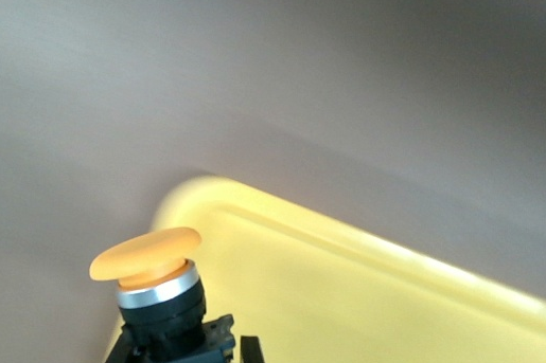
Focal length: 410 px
Need to know how long the yellow-capped button is before moving on.
3.6 centimetres
closest to cam between the yellow-capped button and the yellow tray?
the yellow-capped button
